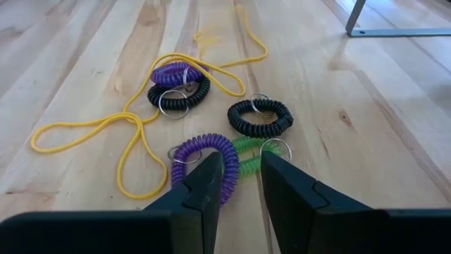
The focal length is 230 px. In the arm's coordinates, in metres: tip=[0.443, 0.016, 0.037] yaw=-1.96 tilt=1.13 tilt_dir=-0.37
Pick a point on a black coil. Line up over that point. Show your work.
Black coil: pixel (268, 130)
Where the gripper would land: (244, 209)
Offset right in the picture ≈ 0.020 m
Offset up in the picture ≈ 0.054 m
Picture right, in the arm's axes = (cos(yaw), sin(yaw)) = (cos(-1.96), sin(-1.96)) = (-0.379, -0.925)
Picture up, in the arm's axes = (-sin(yaw), cos(yaw)) = (0.925, -0.379)
Move = offset right × picture right + offset up × picture up = 0.020 × (-0.379, -0.925) + 0.054 × (0.925, -0.379) = (0.042, -0.039) m
New position = tip + move = (0.443, 0.016) + (0.042, -0.039) = (0.485, -0.023) m
Distance to move = √(0.042² + (-0.039)²) = 0.057 m
Lined up before the move (within 0.02 m)? 0.057 ≥ 0.02, so no
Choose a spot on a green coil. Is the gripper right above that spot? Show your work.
Green coil: pixel (244, 143)
Where the gripper would land: (244, 209)
Offset right in the picture ≈ 0.003 m
Offset up in the picture ≈ 0.046 m
Picture right, in the arm's axes = (cos(yaw), sin(yaw)) = (cos(-1.96), sin(-1.96)) = (-0.379, -0.925)
Picture up, in the arm's axes = (-sin(yaw), cos(yaw)) = (0.925, -0.379)
Move = offset right × picture right + offset up × picture up = 0.003 × (-0.379, -0.925) + 0.046 × (0.925, -0.379) = (0.041, -0.020) m
New position = tip + move = (0.443, 0.016) + (0.041, -0.020) = (0.484, -0.004) m
Distance to move = √(0.041² + (-0.020)²) = 0.046 m
Lined up (within 0.02 m)? 0.046 ≥ 0.02, so no
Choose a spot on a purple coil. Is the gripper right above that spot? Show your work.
Purple coil: pixel (166, 76)
Where the gripper would land: (244, 209)
Offset right in the picture ≈ -0.061 m
Offset up in the picture ≈ 0.105 m
Picture right, in the arm's axes = (cos(yaw), sin(yaw)) = (cos(-1.96), sin(-1.96)) = (-0.379, -0.925)
Picture up, in the arm's axes = (-sin(yaw), cos(yaw)) = (0.925, -0.379)
Move = offset right × picture right + offset up × picture up = -0.061 × (-0.379, -0.925) + 0.105 × (0.925, -0.379) = (0.120, 0.017) m
New position = tip + move = (0.443, 0.016) + (0.120, 0.017) = (0.563, 0.033) m
Distance to move = √(0.120² + 0.017²) = 0.121 m
Lined up (within 0.02 m)? 0.121 ≥ 0.02, so no
